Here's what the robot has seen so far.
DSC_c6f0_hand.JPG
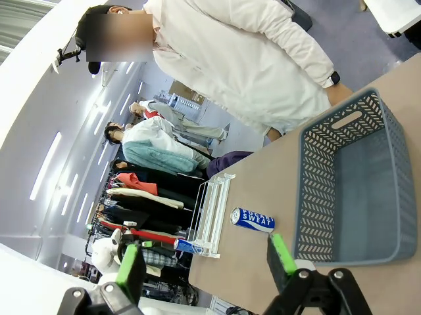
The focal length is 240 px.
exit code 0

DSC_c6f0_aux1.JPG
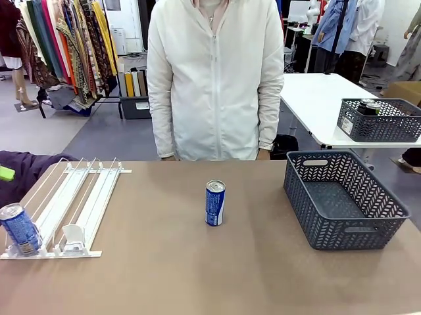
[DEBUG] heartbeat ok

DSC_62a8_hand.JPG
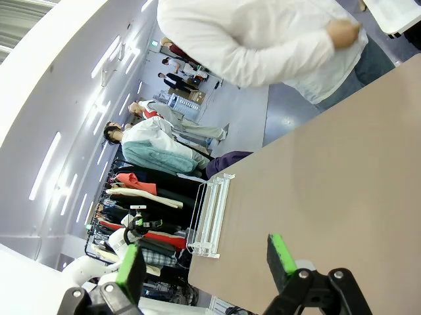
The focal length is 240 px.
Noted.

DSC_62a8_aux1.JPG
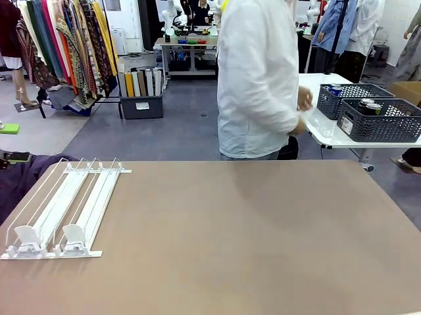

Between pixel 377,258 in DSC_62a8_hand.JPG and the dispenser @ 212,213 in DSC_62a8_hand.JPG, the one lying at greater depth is the dispenser @ 212,213 in DSC_62a8_hand.JPG.
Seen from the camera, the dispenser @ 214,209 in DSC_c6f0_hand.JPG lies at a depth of 1129 mm.
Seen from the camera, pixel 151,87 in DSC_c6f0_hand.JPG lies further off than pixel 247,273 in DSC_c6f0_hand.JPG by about 4936 mm.
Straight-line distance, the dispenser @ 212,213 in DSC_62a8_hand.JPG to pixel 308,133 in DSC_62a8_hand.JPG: 624 mm.
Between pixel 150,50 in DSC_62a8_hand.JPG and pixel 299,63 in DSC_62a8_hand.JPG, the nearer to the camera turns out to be pixel 299,63 in DSC_62a8_hand.JPG.
